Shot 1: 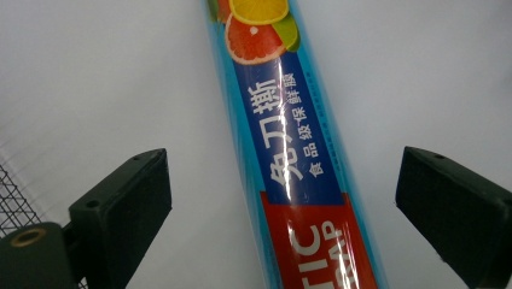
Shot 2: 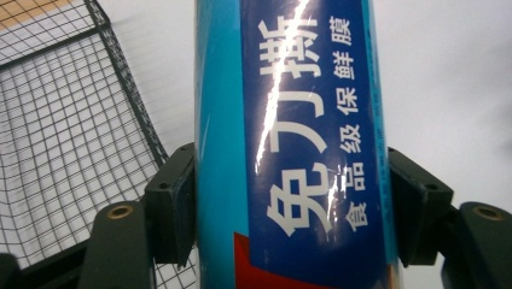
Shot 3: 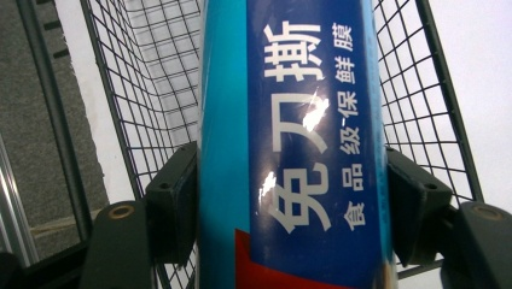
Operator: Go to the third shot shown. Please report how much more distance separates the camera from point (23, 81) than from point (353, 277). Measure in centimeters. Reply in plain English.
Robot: 93 cm.
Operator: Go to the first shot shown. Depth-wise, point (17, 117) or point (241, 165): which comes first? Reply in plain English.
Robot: Point (241, 165), it seems.
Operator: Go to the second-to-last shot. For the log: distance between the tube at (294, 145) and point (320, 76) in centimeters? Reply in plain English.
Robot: ~2 cm
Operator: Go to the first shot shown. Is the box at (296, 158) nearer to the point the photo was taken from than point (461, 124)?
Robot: yep
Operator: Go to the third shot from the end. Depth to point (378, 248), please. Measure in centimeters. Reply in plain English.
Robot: About 16 cm.
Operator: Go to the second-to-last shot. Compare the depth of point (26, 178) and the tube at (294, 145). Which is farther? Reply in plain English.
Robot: point (26, 178)
